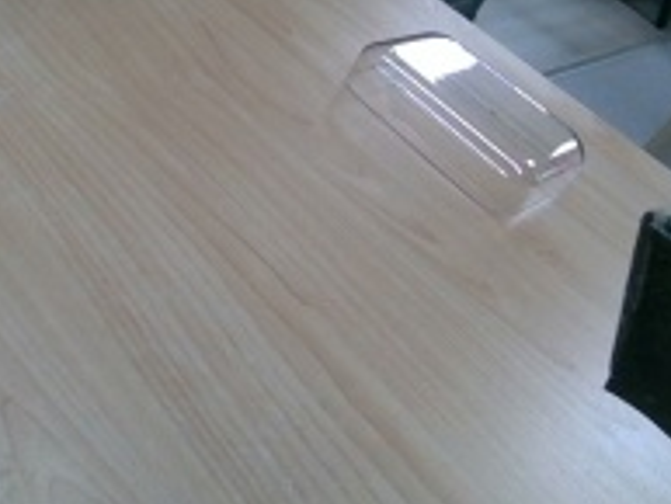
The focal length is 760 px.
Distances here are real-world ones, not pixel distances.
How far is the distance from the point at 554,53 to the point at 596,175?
2.02m

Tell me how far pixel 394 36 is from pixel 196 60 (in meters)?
0.17

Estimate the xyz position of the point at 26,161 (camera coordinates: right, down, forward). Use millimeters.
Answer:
(-130, -38, 299)

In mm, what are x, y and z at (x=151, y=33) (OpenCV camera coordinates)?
(-104, -123, 410)

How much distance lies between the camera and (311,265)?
0.33m

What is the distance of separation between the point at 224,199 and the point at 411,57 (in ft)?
0.62

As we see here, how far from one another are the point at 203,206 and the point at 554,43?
2320mm

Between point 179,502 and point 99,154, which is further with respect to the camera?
point 99,154

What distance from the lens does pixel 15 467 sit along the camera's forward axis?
21.3cm

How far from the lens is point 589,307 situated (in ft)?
1.29

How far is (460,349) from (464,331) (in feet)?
0.04

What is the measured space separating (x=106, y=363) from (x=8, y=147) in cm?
11.3

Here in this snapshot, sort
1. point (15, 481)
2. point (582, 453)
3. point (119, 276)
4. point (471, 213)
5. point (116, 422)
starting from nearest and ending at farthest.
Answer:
point (15, 481)
point (116, 422)
point (119, 276)
point (582, 453)
point (471, 213)

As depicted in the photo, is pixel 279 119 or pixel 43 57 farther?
pixel 279 119

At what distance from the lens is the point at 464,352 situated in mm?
332

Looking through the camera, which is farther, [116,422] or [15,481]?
[116,422]

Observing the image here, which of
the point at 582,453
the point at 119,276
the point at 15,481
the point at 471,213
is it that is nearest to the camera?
the point at 15,481

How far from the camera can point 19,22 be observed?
36.6 centimetres

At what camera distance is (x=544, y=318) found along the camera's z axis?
37.1cm

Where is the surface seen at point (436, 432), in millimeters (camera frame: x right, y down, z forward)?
(36, 67, 295)

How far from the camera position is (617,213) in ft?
1.55

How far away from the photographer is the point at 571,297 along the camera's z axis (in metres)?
0.39

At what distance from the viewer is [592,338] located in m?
0.38
